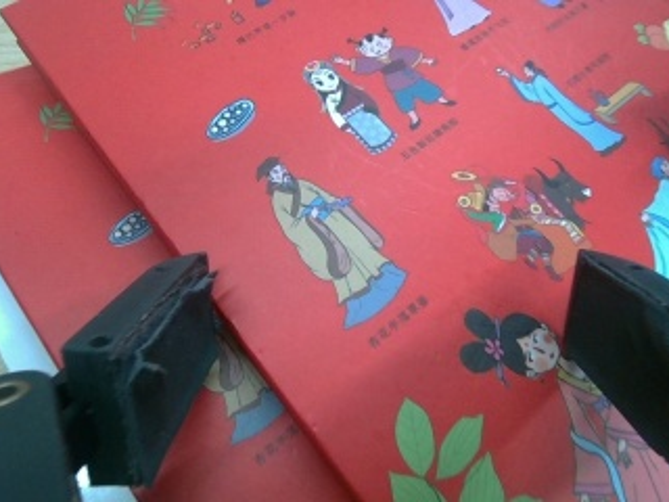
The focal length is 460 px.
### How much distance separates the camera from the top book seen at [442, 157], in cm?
11

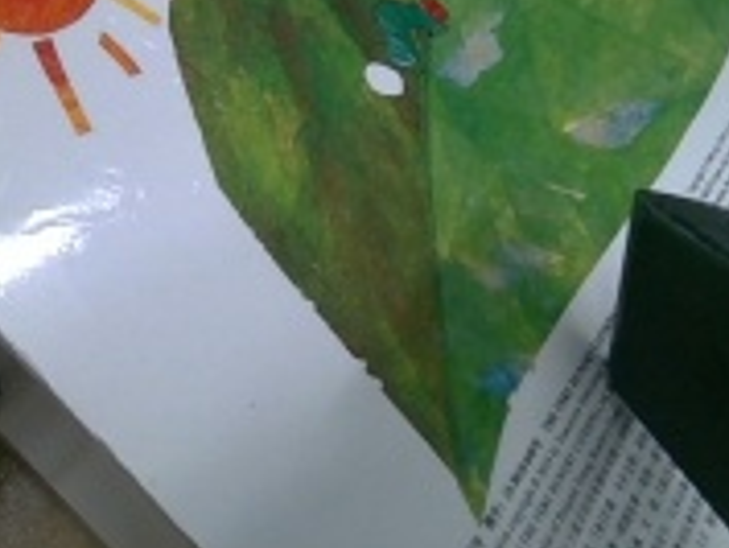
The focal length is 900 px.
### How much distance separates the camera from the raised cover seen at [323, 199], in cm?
9

